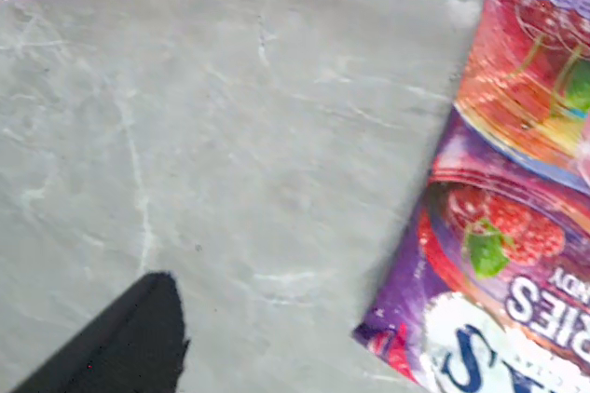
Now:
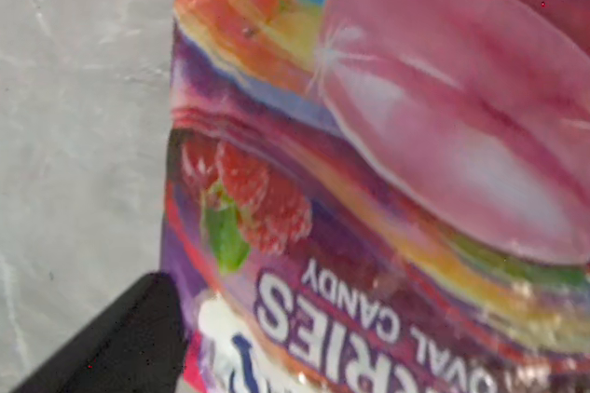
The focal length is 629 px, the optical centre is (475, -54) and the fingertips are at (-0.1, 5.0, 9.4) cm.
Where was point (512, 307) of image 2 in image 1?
out of view
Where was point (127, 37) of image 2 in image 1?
[339, 83]
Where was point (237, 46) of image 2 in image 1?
[513, 134]
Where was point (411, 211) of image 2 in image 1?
out of view
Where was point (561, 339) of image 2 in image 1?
out of view
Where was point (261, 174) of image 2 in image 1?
[524, 215]
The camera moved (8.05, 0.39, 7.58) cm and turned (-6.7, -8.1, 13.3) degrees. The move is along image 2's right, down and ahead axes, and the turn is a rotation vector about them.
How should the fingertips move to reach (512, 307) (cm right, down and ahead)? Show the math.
Match in image 1: out of view, so can't triangulate
Depth by eye: about 8.6 cm
Right of the camera: about 0.5 cm
Down from the camera: about 4.6 cm
Offset = (right, down, depth) - fingertips = (0.5, 4.6, 8.6) - (-0.1, 5.0, 9.4) = (0.6, -0.4, -0.8) cm
Is that point where the fingertips would close? yes
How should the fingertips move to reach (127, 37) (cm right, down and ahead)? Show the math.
Match in image 1: (339, 83)
Lens distortion: small
Corrected for the turn = (339, 83) rotated by (6.7, 8.1, -13.3) degrees = (456, 23)
Parallax in x = 456 - 127 = 329 px
Pixels from centre = 456 - 475 = -19 px
Depth = (focal length * move right - pixels from centre * move ahead) / parallax = (629 * 8.05 - (-19) * 7.58) / 329 = (5063.45 - (-144.02)) / 329 = 5207.47 / 329 = 15.8 cm
Right of the camera: about -8.7 cm
Down from the camera: about 2.1 cm
Offset = (right, down, depth) - fingertips = (-8.7, 2.1, 15.8) - (-0.1, 5.0, 9.4) = (-8.6, -2.9, 6.4) cm
Is that point where the fingertips would close? no
